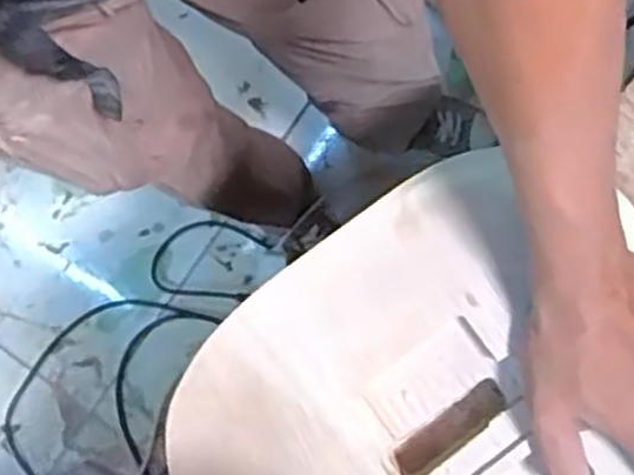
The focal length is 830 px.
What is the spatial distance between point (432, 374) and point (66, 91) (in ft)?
1.125

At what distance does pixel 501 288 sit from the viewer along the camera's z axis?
1.533ft

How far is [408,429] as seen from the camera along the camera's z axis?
478 mm

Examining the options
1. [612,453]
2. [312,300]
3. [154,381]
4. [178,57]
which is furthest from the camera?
[154,381]

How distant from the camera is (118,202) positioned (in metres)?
1.312

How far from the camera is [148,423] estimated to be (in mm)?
1260

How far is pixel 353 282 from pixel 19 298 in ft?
3.133

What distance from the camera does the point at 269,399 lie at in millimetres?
484

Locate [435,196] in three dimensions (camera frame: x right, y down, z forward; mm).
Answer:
(73, -25, 489)

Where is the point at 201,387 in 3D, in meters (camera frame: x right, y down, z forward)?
(-0.062, 0.084, 0.496)

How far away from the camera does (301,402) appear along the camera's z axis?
47.9 cm

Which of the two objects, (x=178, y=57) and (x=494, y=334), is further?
(x=178, y=57)

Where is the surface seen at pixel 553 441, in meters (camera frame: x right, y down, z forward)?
(0.126, 0.107, 0.433)

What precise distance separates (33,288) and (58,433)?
21.6cm

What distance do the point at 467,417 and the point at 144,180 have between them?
0.426m

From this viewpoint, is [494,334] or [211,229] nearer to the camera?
[494,334]

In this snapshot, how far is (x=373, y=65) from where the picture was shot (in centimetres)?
79.0

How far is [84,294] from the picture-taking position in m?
1.307

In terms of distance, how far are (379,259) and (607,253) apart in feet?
0.455

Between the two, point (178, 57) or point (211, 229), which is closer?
point (178, 57)

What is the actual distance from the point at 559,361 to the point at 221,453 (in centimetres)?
19.5

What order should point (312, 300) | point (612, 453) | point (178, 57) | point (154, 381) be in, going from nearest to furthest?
point (612, 453), point (312, 300), point (178, 57), point (154, 381)

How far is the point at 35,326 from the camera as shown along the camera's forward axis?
1.316m
